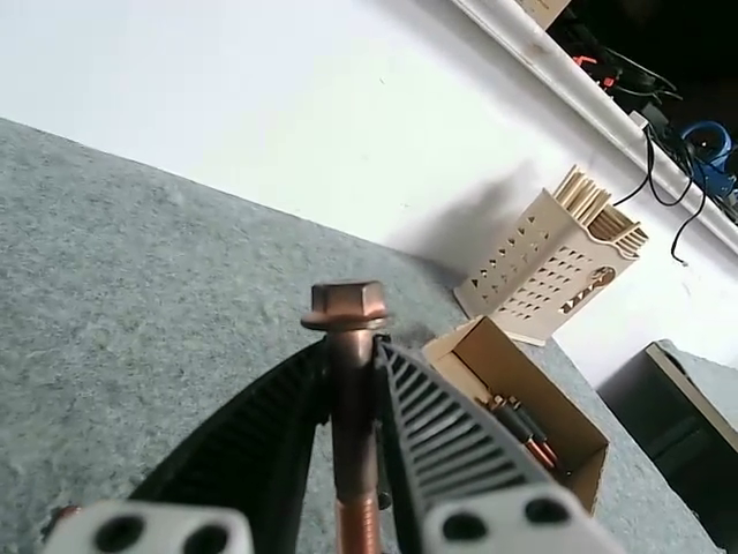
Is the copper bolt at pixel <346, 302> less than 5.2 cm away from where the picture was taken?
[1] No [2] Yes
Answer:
[1] No
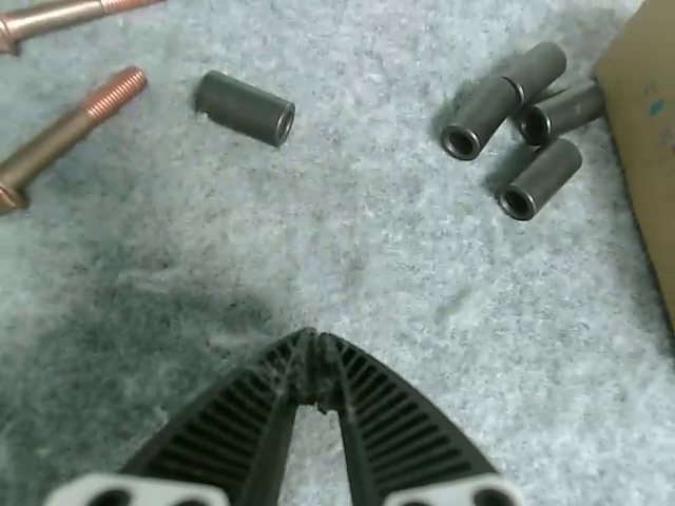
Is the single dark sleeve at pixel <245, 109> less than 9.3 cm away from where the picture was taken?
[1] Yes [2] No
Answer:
[2] No
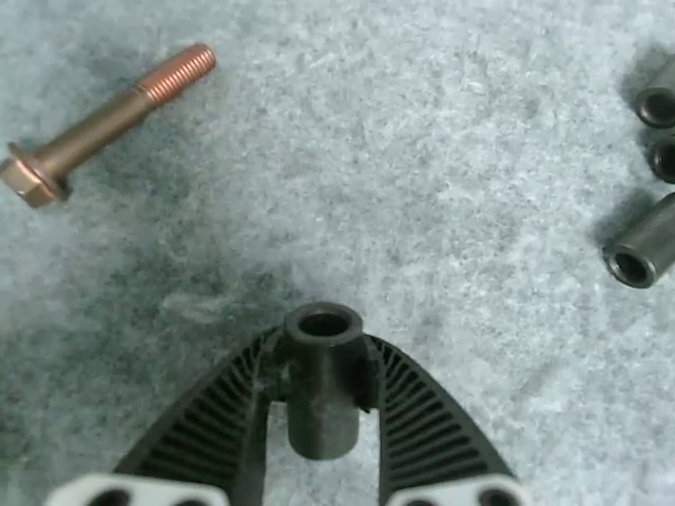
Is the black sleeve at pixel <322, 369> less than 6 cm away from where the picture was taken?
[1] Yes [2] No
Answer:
[2] No
